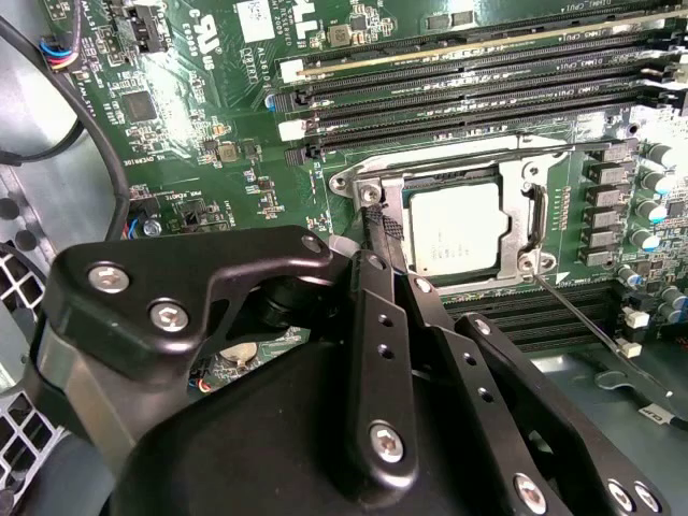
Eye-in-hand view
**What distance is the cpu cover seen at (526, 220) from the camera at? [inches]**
7.4 in

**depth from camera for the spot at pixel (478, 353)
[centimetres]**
10.4 cm

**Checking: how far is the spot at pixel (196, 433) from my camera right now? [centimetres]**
6.1 cm

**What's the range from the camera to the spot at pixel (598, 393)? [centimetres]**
22.0 cm

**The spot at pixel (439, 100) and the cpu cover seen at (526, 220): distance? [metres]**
0.067 m

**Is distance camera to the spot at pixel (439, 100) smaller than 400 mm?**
yep

